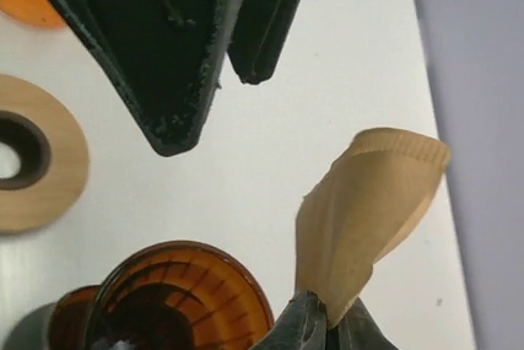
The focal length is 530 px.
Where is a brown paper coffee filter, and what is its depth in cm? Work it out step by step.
Location: (366, 206)
Edge pixels: (297, 290), (422, 135)
Apparent size = sqrt((422 - 297)**2 + (290 - 135)**2) = 199 px
Actual size ~ 5.3 cm
Distance = focal length * actual size / apparent size = 530 * 5.3 / 199 = 14.1 cm
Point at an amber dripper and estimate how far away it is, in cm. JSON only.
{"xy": [152, 329], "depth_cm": 31.2}
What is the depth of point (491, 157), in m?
0.777
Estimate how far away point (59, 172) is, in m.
0.407
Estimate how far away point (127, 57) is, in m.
0.132
